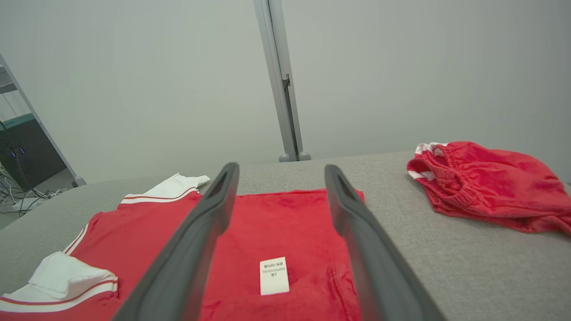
| point 260,77 depth beyond point 480,170 | 39.1cm |
| range to the shirt @ 276,227 | 27.8cm |
| point 337,60 camera distance | 60.7cm |
| distant one of point 266,180, point 163,237 | Point 266,180 |
| point 493,159 observed depth | 28.7cm |
| distance from the shirt @ 276,227 to point 163,237 | 15.7cm |
| point-to-point distance point 480,170–point 337,60 | 45.5cm |
